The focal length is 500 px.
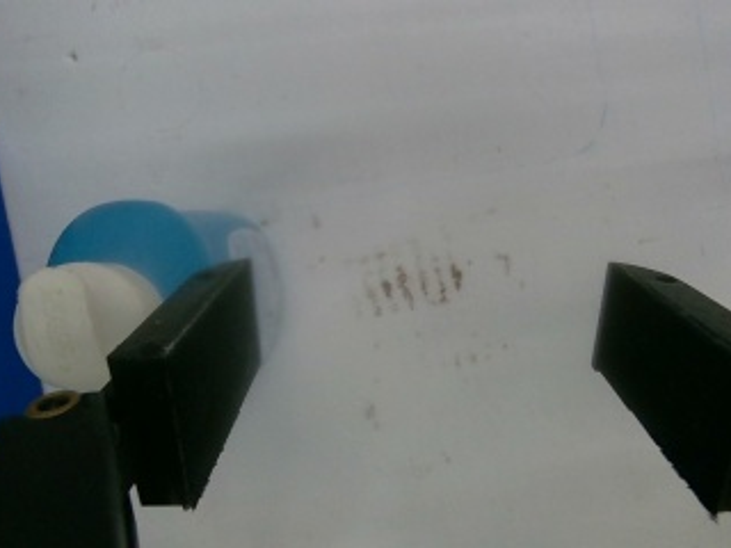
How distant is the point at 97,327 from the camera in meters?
0.116

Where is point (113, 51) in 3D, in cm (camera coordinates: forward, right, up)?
(30.0, -15.1, 13.4)

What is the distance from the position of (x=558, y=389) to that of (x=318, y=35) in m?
0.272

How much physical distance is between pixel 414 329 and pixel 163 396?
9.98 inches

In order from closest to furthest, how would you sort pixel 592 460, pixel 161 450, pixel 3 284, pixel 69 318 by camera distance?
1. pixel 161 450
2. pixel 69 318
3. pixel 3 284
4. pixel 592 460

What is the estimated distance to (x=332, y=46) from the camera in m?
0.305

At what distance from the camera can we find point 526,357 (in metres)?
0.320

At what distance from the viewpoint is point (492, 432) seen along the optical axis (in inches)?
12.68

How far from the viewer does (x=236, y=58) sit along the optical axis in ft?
0.995

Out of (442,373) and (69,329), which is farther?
(442,373)

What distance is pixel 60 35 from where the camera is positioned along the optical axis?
0.980 ft

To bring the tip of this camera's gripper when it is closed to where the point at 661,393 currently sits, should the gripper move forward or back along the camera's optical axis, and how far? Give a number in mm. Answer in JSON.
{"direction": "back", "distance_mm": 28}

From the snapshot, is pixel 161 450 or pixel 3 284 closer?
pixel 161 450

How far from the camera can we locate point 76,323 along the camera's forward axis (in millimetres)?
115

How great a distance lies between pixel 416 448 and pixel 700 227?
0.238m

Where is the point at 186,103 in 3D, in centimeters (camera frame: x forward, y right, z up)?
(30.4, -10.9, 10.3)

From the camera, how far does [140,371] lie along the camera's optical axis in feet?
0.228

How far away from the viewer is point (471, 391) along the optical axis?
12.60 inches

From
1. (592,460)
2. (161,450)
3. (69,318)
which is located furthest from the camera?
(592,460)

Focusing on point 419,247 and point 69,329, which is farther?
point 419,247

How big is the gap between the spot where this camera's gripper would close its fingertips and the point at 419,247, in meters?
0.203

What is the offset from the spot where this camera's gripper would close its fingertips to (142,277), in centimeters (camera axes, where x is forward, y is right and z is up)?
(1.7, -7.1, 0.7)

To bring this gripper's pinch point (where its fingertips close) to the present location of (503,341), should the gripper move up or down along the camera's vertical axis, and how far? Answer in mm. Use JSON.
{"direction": "down", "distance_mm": 36}

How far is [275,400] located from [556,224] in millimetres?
212

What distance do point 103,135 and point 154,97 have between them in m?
0.038

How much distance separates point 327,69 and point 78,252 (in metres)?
0.210

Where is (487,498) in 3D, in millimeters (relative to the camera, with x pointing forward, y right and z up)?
(324, 81, -149)
